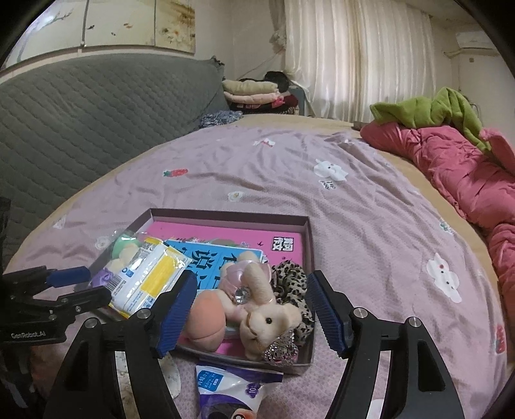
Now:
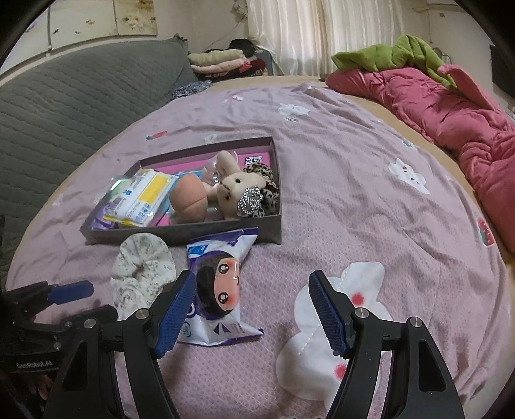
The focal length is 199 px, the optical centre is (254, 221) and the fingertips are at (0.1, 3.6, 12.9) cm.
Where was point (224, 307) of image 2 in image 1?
out of view
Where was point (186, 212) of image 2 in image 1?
[200, 343]
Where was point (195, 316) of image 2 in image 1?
out of view
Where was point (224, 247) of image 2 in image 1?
[242, 394]
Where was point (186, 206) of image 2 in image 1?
[200, 337]
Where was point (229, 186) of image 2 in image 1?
[258, 331]
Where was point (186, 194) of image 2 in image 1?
[201, 326]
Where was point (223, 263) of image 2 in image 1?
[239, 413]
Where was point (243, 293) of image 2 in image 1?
out of view
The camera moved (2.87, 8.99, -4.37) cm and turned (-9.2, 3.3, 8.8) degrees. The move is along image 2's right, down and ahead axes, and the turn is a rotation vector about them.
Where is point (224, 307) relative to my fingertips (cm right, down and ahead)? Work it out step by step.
In image 1: out of view, so can't triangulate
Depth by eye ≈ 14.0 cm
Right of the camera ≈ -2.3 cm
Down from the camera ≈ 6.5 cm
From the fingertips = (right, down, depth) − fingertips = (-2.3, 6.5, 14.0) − (0.1, 3.6, 12.9) = (-2.4, 2.9, 1.1) cm
Between the fingers? no
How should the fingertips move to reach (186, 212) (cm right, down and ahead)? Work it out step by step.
In image 1: (200, 343)
Lens distortion: too large to triangulate
Depth by eye ≈ 19.0 cm
Right of the camera ≈ -6.7 cm
Down from the camera ≈ -0.8 cm
From the fingertips = (right, down, depth) − fingertips = (-6.7, -0.8, 19.0) − (0.1, 3.6, 12.9) = (-6.8, -4.4, 6.1) cm
Between the fingers? no
